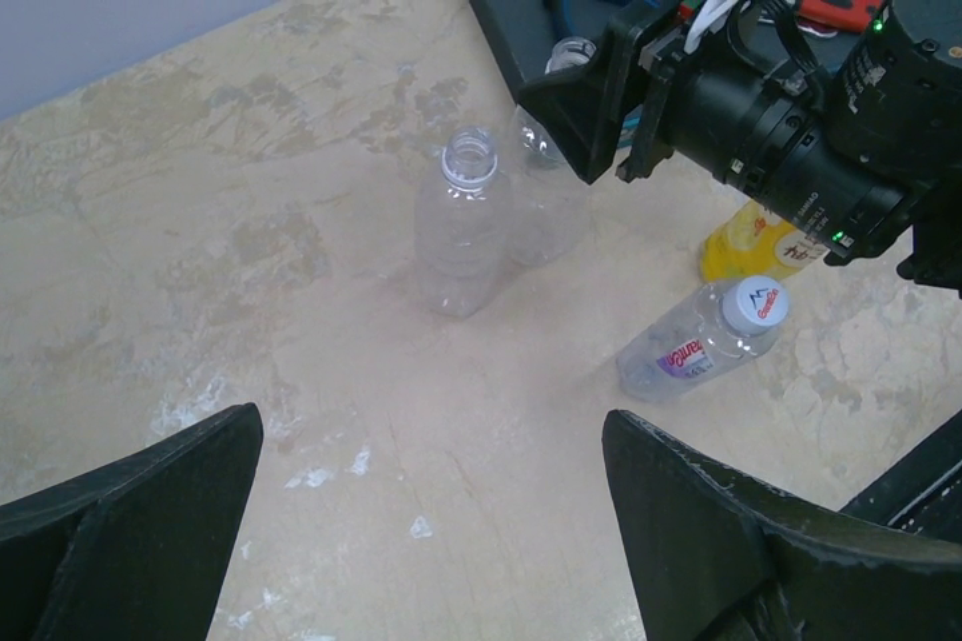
Sorting the image centre and the white cap near [756, 301] by x ascending, which comes first, the object or the centre? Format: JSON -> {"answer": "the centre"}
Would the NumPy slice img[:, :img.shape[1] // 2] include the orange-yellow bottle near [756, 246]? Format: JSON -> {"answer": "no"}
The orange-yellow bottle near [756, 246] would vanish from the frame earliest under a pan in which direction, right or left? Format: JSON -> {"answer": "left"}
Seen from the wrist camera, if the gripper carried a box over to the white cap near [756, 301], which way would the gripper move, left or right? Format: JSON -> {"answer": "right"}
